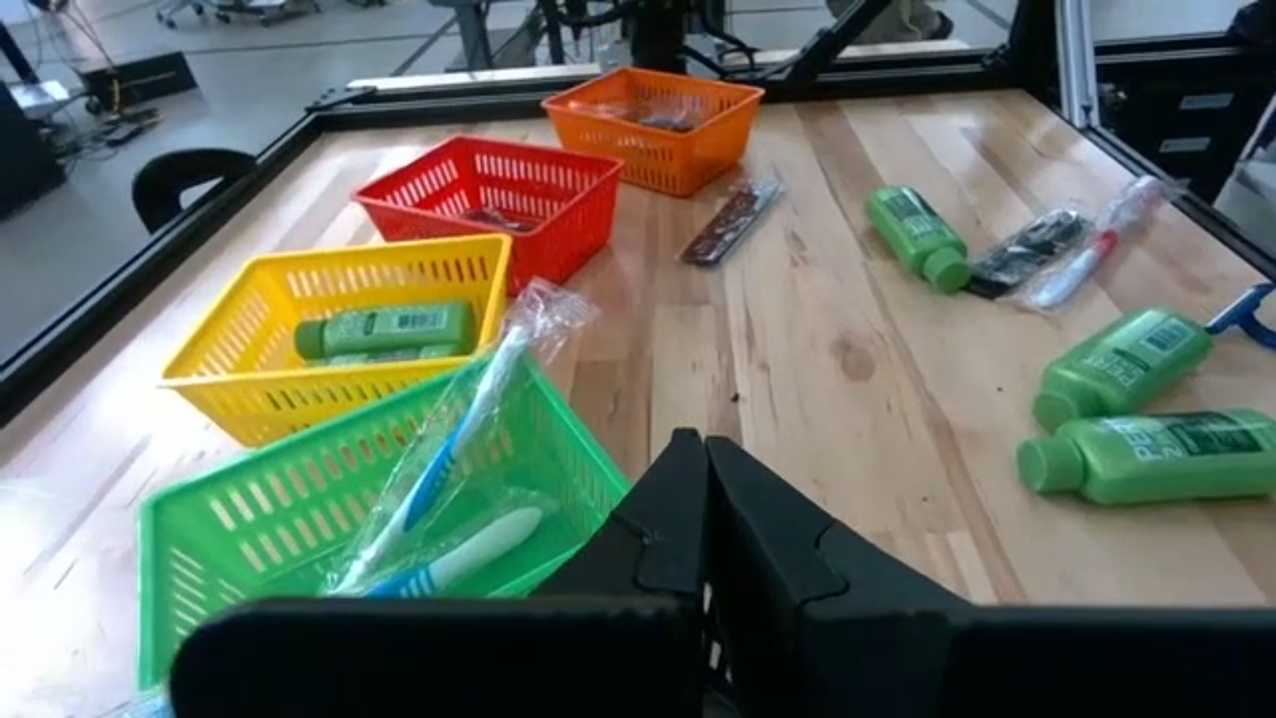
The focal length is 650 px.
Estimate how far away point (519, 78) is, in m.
0.81
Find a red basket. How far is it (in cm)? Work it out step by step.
Pixel: (547, 186)
Endpoints: (358, 193), (608, 233)
Size in the image = √((608 - 358)² + (233 - 193)²) = 253 px
True size ≈ 18.7 cm
Depth = focal length · true size / size in the image = 650 · 18.7 / 253 = 48.0 cm
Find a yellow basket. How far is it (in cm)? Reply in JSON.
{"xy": [391, 280], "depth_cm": 41.2}
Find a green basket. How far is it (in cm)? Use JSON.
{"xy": [250, 527], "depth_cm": 27.3}
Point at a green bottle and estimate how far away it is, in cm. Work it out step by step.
Pixel: (920, 236)
Endpoints: (898, 258), (940, 219)
Size in the image = √((940 - 898)² + (258 - 219)²) = 57 px
True size ≈ 4.0 cm
Depth = focal length · true size / size in the image = 650 · 4.0 / 57 = 45.6 cm
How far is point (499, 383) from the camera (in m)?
0.28
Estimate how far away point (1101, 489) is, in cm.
27.3
